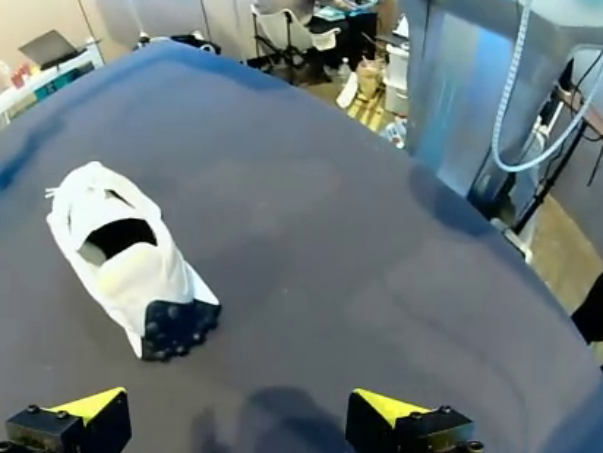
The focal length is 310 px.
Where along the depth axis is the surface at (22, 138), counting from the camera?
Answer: 545 millimetres
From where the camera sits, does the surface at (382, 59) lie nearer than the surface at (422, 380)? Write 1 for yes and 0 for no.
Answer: 0
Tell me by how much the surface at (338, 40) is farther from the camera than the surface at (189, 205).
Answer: 1589 millimetres
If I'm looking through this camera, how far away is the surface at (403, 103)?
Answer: 1891 millimetres
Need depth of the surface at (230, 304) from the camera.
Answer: 285 millimetres
